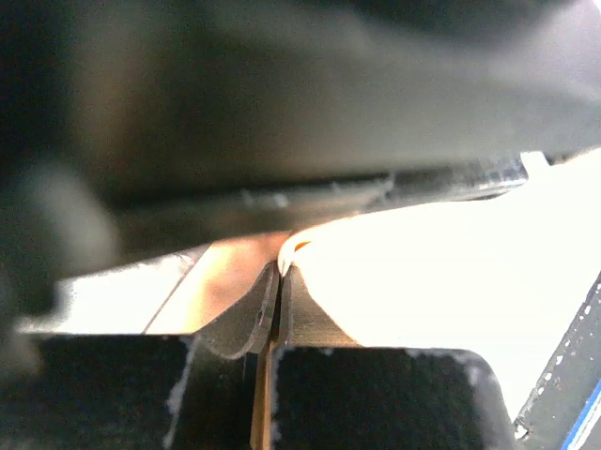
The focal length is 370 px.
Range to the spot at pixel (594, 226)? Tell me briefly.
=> Depth: 22.7 cm.
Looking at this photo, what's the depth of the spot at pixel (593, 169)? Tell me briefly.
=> Approximately 21.3 cm.
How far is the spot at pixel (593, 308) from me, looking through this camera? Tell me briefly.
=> Looks like 24.7 cm.
